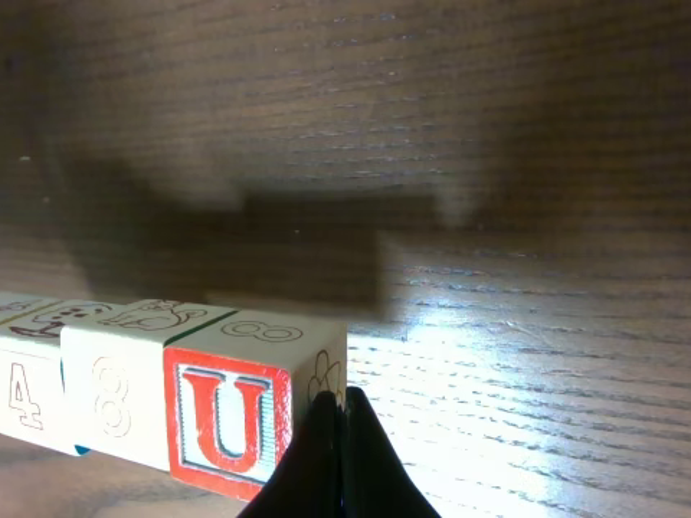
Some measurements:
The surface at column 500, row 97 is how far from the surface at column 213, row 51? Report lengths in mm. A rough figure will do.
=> Approximately 85 mm.
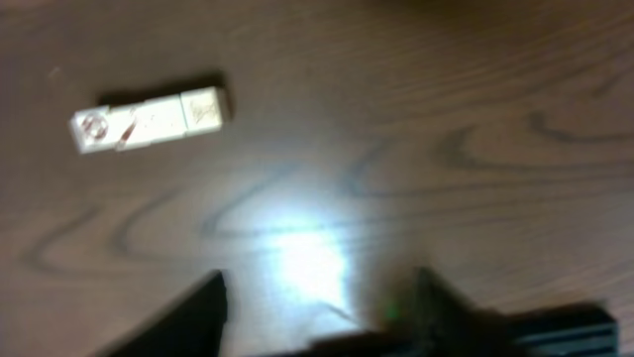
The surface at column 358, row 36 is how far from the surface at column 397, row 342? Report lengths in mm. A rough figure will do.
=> Approximately 299 mm.
